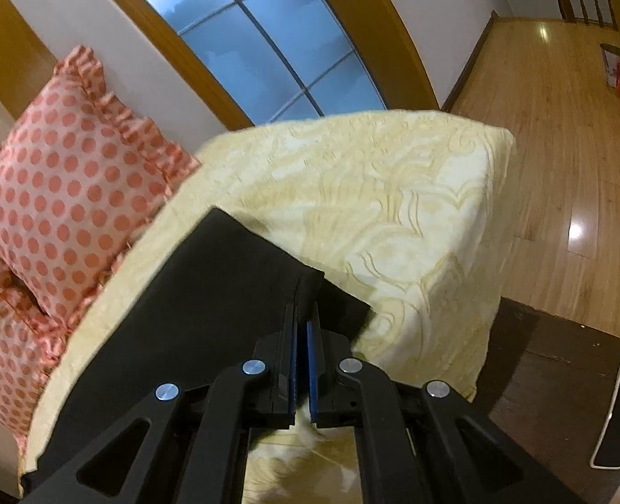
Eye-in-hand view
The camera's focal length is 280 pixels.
Question: Along the viewing direction, how far away is the bed at (416, 200)?
Answer: 5.5 inches

Question: If I'm looking through this camera, how far away is pixel (316, 206)?
Answer: 7.2 inches

Question: Please report the distance between the lens and pixel (424, 19).
Answer: 42.0 inches

Question: Which object lies further away from the lens, pixel (401, 244) or pixel (523, 310)?
Answer: pixel (523, 310)

Question: depth check: pixel (193, 182) vs pixel (482, 108), which is farther
Answer: pixel (482, 108)

Question: What depth does the camera see pixel (84, 142) at?
Answer: 12.8 inches

Question: Estimate the true distance between pixel (424, 19) and the bed at (416, 200).
Answer: 66.3 inches

Question: how far is pixel (84, 142) from pixel (316, 206) in real life
Answer: 16.9 inches

